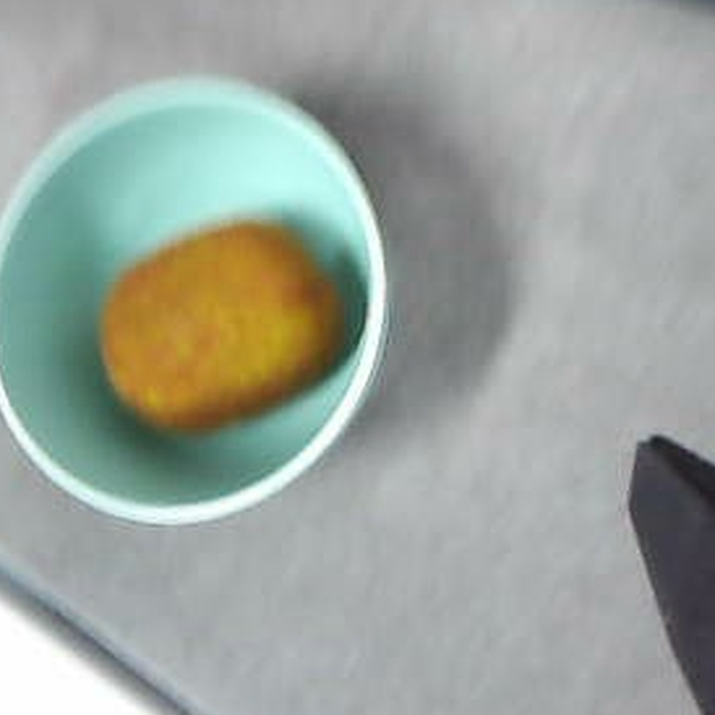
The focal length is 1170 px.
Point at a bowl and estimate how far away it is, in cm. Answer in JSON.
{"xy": [126, 186], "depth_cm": 36.1}
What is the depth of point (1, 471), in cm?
38.8
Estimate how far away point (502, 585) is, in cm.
31.8
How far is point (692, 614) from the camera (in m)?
0.109
